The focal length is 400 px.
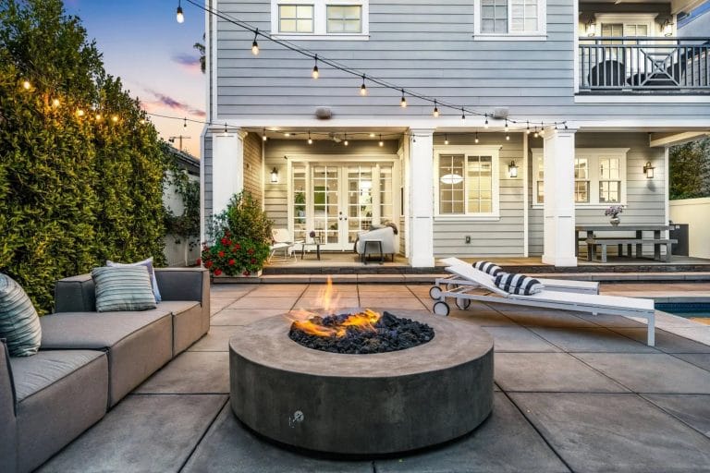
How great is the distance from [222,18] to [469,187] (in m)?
5.78

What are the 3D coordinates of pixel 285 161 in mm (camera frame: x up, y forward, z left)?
(1739, 9328, 1611)

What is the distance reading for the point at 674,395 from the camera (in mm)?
2408

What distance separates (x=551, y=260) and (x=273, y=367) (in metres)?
6.77

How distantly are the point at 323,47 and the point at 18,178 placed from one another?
17.2ft

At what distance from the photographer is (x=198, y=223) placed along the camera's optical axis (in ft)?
29.3

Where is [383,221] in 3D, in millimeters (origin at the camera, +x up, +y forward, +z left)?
(362, 9594, -669)

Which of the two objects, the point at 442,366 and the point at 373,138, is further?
the point at 373,138

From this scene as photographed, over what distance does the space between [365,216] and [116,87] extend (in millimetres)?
5890

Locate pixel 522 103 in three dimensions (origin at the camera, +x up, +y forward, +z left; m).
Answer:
(2.38, 7.24, -3.01)

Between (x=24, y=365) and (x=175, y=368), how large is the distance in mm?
1141

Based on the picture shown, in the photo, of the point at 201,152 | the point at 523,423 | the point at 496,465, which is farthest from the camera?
the point at 201,152

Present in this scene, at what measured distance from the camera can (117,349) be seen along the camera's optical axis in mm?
2262

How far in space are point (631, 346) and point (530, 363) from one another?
3.69 feet

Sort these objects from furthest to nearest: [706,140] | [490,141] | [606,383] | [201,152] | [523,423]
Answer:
[706,140] → [490,141] → [201,152] → [606,383] → [523,423]

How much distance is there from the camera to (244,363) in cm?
201

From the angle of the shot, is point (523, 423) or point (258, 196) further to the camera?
point (258, 196)

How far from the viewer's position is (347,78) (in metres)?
7.14

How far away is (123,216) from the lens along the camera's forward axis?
4762mm

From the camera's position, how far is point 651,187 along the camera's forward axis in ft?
29.1

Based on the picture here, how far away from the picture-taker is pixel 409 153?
756 centimetres

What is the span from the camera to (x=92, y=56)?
446 centimetres

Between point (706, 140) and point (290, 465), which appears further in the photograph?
point (706, 140)
